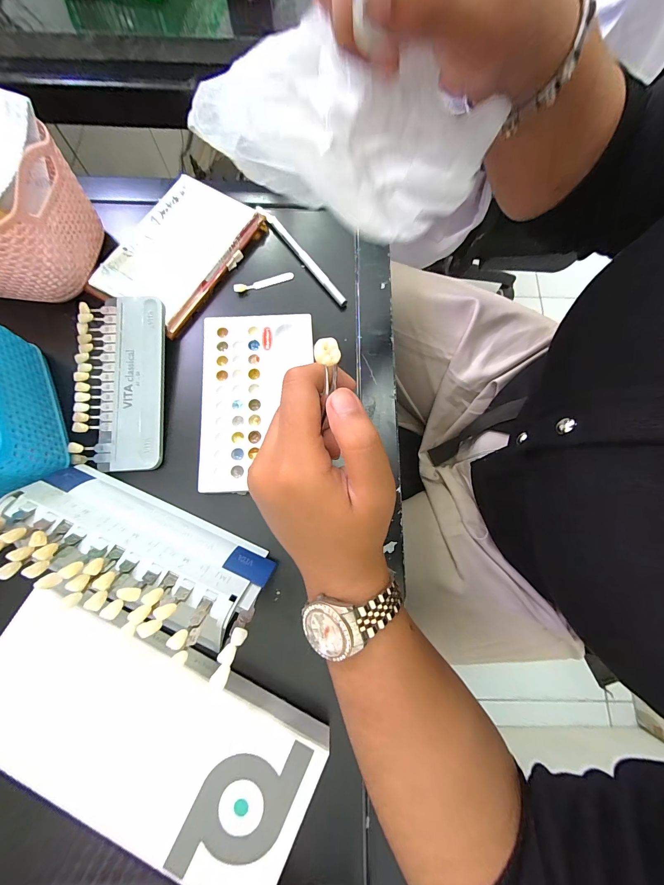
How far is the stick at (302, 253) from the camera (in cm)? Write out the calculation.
Edges: (260, 208), (346, 307)
Actual size ≈ 12.4 cm
Apparent size = √((346 - 260)² + (307 - 208)²) = 131 px
Focal length ≈ 320 px
Distance from the camera = focal length · actual size / apparent size = 320 · 12.4 / 131 = 30.3 cm
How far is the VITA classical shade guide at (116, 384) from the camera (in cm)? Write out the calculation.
Edges: (118, 298), (115, 472)
Actual size ≈ 14.1 cm
Apparent size = √((118 - 115)² + (472 - 298)²) = 174 px
Distance from the camera = focal length · actual size / apparent size = 320 · 14.1 / 174 = 25.9 cm
